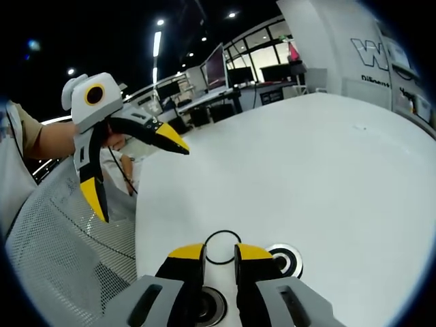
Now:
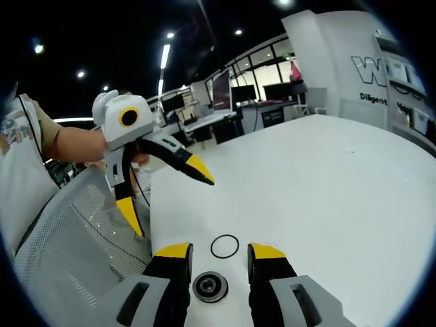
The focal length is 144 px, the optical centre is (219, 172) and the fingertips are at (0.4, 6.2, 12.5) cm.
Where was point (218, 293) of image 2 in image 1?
[214, 317]
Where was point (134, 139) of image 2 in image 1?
[103, 119]
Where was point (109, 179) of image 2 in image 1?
[76, 164]
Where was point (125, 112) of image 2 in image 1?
[89, 90]
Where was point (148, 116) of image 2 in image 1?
[115, 91]
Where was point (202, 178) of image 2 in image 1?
[175, 147]
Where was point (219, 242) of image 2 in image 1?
[216, 239]
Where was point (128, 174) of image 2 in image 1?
[97, 156]
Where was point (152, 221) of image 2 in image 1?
[137, 212]
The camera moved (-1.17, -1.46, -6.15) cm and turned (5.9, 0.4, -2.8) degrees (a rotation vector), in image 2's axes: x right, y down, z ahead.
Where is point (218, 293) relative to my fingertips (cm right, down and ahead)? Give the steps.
In image 1: (214, 317)
Lens distortion: too large to triangulate
Estimated depth ≈ 12.1 cm
Right of the camera ≈ -0.1 cm
Down from the camera ≈ 13.8 cm
Offset = (right, down, depth) − fingertips = (-0.1, 13.8, 12.1) − (0.4, 6.2, 12.5) = (-0.5, 7.6, -0.4) cm
Is that point where the fingertips would close? no
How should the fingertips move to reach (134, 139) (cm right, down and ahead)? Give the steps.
In image 1: (103, 119)
Lens distortion: too large to triangulate
Estimated depth ≈ 17.9 cm
Right of the camera ≈ -12.4 cm
Down from the camera ≈ -4.7 cm
Offset = (right, down, depth) − fingertips = (-12.4, -4.7, 17.9) − (0.4, 6.2, 12.5) = (-12.8, -10.9, 5.4) cm
Is that point where the fingertips would close? no
